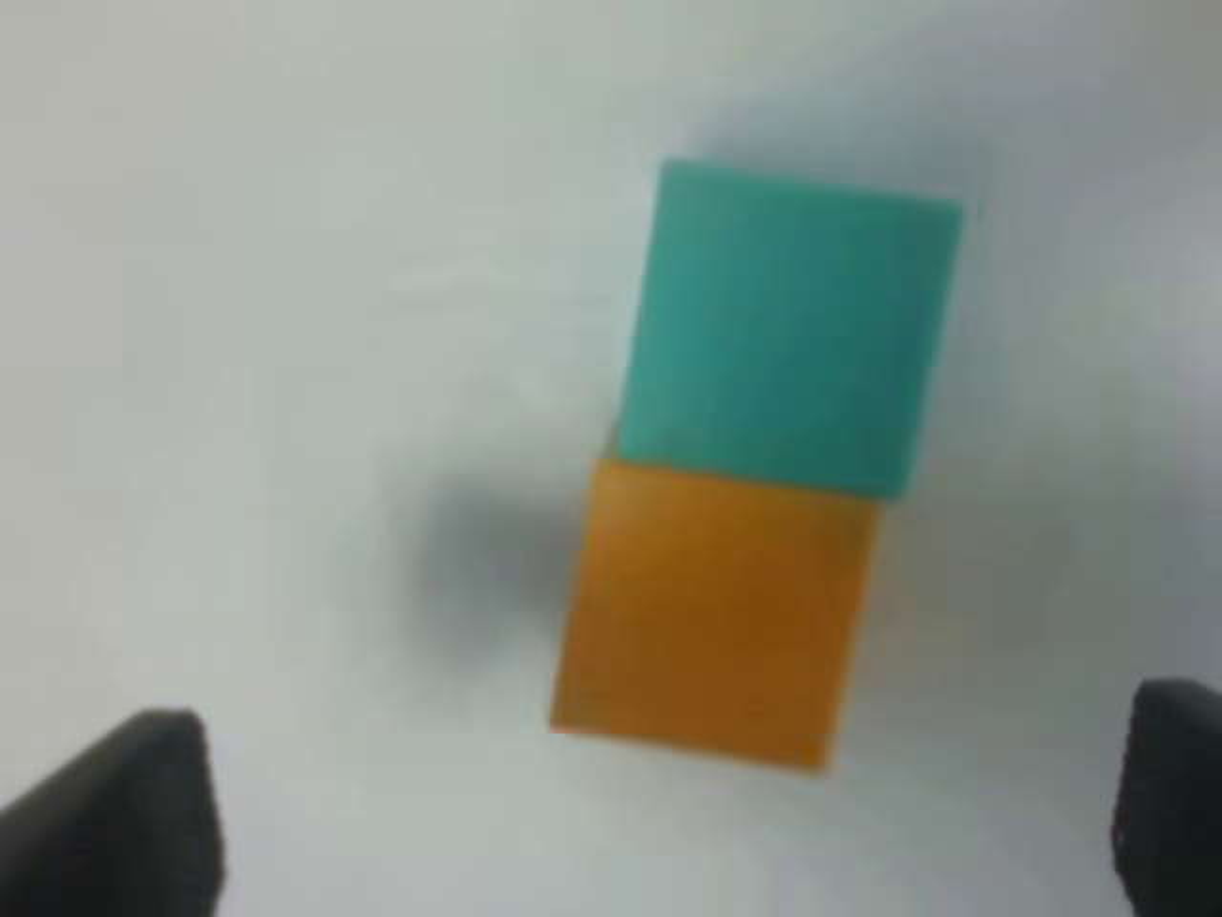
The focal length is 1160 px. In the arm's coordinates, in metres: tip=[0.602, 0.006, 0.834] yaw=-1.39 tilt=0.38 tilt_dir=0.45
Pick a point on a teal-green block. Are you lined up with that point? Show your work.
Teal-green block: at (795, 300)
Where the gripper would land: (651, 675)
Error right in the picture ≈ 0.018 m
Error up in the picture ≈ 0.049 m
Picture right, in the arm's axes = (cos(yaw), sin(yaw)) = (cos(-1.39), sin(-1.39)) = (0.180, -0.984)
Picture up, in the arm's axes = (-sin(yaw), cos(yaw)) = (0.984, 0.180)
Move = error right * picture right + error up * picture up = 0.018 * (0.180, -0.984) + 0.049 * (0.984, 0.180) = (0.051, -0.009) m
New position = tip + move = (0.602, 0.006) + (0.051, -0.009) = (0.653, -0.003) m
Length of the move = sqrt(0.051^2 + (-0.009)^2) = 0.052 m
Lined up (within 0.02 m)? 0.052 >= 0.02, so no
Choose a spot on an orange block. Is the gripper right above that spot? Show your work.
Orange block: at (718, 593)
Where the gripper would land: (651, 675)
Error right in the picture ≈ 0.009 m
Error up in the picture ≈ 0.011 m
Picture right, in the arm's axes = (cos(yaw), sin(yaw)) = (cos(-1.39), sin(-1.39)) = (0.180, -0.984)
Picture up, in the arm's axes = (-sin(yaw), cos(yaw)) = (0.984, 0.180)
Move = error right * picture right + error up * picture up = 0.009 * (0.180, -0.984) + 0.011 * (0.984, 0.180) = (0.012, -0.007) m
New position = tip + move = (0.602, 0.006) + (0.012, -0.007) = (0.614, -0.001) m
Length of the move = sqrt(0.012^2 + (-0.007)^2) = 0.014 m
Lined up (within 0.02 m)? 0.014 < 0.02, so yes
